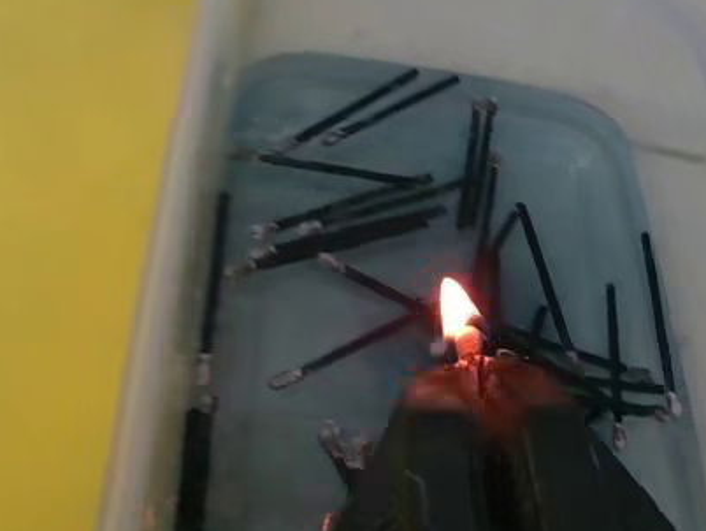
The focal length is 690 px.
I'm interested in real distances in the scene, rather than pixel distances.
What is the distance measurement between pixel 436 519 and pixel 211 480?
0.104 metres

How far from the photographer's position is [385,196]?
203 millimetres

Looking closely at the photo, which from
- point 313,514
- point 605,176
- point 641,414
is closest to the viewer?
point 313,514

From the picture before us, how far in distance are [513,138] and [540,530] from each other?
180 mm

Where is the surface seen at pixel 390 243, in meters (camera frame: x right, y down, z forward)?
(0.011, -0.006, 0.195)

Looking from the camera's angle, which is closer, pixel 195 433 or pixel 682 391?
pixel 195 433

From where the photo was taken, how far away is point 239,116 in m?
0.208

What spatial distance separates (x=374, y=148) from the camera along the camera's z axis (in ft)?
0.695

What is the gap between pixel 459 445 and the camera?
7.2 cm

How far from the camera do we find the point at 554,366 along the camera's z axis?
0.183m

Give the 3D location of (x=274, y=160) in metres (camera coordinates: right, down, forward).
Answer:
(-0.022, -0.030, 0.202)

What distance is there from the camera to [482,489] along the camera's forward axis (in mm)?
68

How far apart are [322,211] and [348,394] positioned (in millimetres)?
54

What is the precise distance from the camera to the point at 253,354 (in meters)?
0.172

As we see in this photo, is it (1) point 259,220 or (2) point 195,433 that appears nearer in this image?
(2) point 195,433

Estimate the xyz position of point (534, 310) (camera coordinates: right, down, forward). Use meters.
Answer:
(0.053, 0.013, 0.194)

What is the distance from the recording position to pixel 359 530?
0.217 ft

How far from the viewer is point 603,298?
0.201 meters

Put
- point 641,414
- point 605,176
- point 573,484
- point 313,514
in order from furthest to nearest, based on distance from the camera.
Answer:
point 605,176 → point 641,414 → point 313,514 → point 573,484

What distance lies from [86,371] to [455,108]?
0.450 feet

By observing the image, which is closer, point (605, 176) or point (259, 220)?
point (259, 220)
